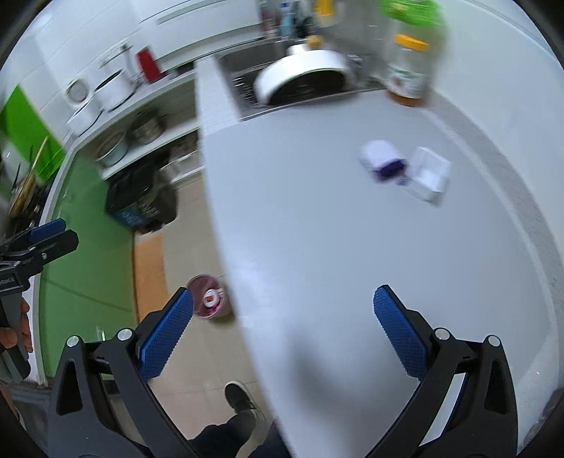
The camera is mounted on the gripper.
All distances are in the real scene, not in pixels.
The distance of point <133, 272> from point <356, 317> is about 147.1 cm.
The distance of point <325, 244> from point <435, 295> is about 16.4 cm.
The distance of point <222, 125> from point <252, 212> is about 24.7 cm.
